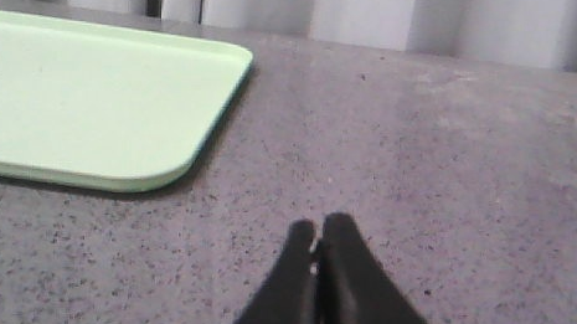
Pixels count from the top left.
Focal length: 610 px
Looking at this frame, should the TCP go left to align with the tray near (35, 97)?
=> yes
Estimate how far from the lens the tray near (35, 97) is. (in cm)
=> 42.6
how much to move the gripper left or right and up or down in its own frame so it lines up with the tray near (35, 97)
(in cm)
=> 20.0 to the left / 7.9 down
